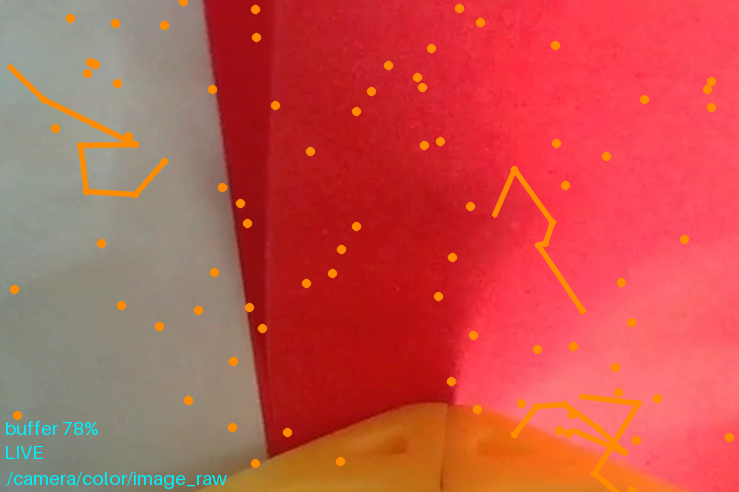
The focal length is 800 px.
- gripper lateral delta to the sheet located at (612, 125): 17 mm right
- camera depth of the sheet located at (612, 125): 80 mm
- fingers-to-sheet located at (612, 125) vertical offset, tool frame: 39 mm up
